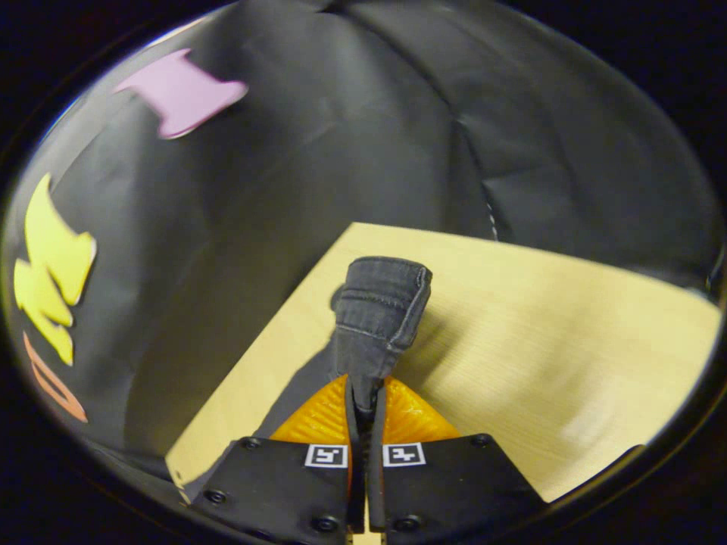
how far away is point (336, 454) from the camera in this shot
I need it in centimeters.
5.4
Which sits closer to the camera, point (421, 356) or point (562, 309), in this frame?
point (562, 309)
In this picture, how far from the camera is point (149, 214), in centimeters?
30.8
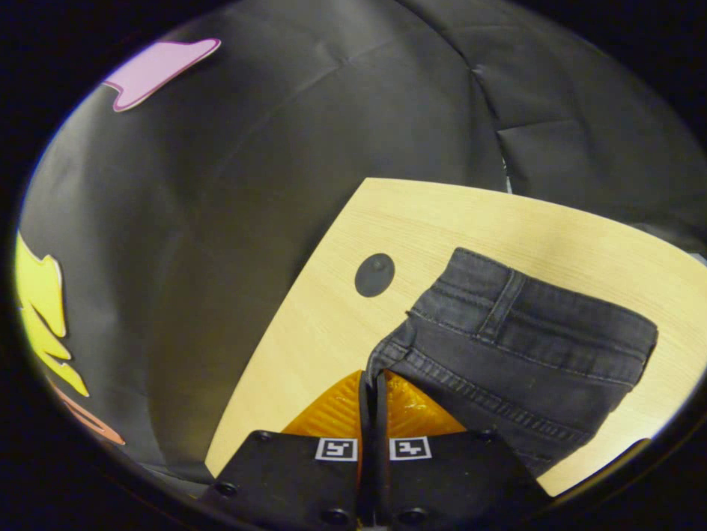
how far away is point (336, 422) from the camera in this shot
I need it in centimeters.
8.1
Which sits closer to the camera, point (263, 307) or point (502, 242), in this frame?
point (502, 242)
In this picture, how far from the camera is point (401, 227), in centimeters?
27.6
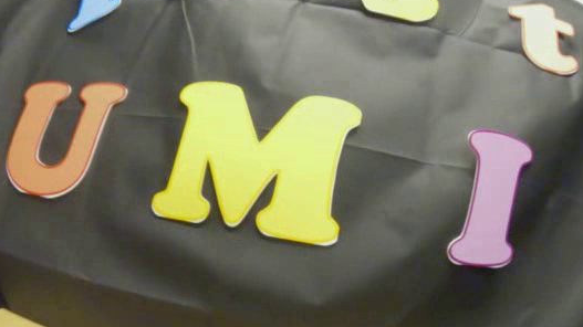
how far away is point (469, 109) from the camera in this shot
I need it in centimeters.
92.5
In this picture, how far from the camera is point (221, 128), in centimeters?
88.9
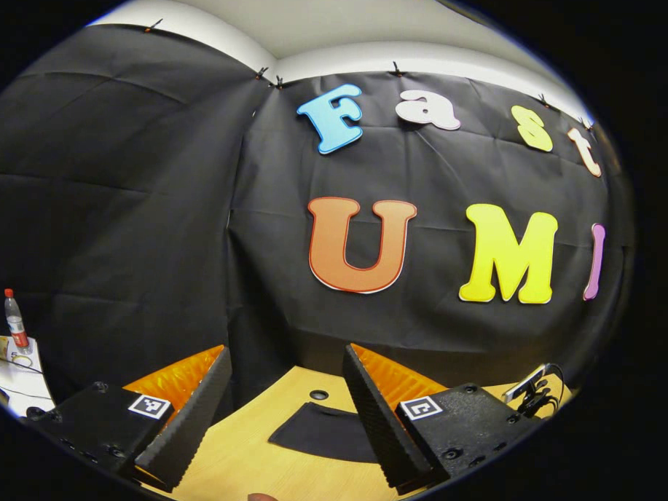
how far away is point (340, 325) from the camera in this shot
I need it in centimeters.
66.8
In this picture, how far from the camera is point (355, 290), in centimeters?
66.9
